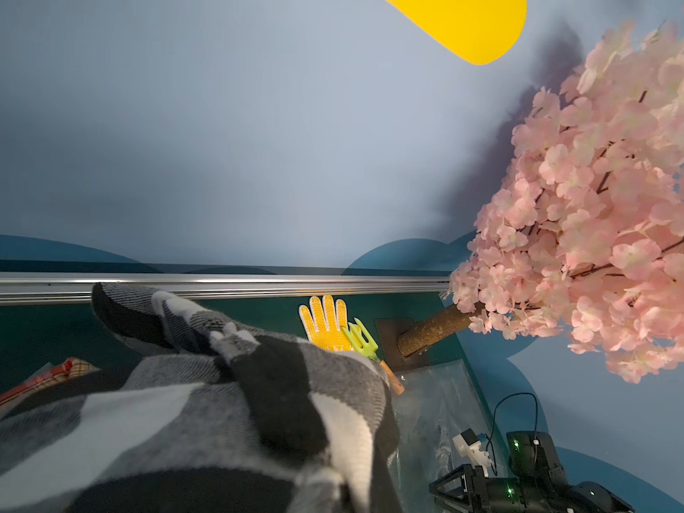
i need the depth for the spot at pixel 479,338
In centimeters, please. Roughly is fine. Just the number.
79
Which sits in front relative to the camera, the spot at pixel 486,385 or the spot at pixel 106,263?
spot at pixel 106,263
Tell me the distance from the camera to the spot at pixel 121,195. In centimeters, please. Roughly is fine. Just the number.
35
In this picture, how far from the camera is the spot at pixel 663,136 (centimeters)? Roughly is fine. Just the number.
29
Distance of the spot at pixel 636,324 from the lens (centimeters)? Roughly is fine. Just the number.
33
How far off is the spot at pixel 479,338 from the spot at pixel 106,263 (centimeters)? Roughly is fine. Just the number.
85
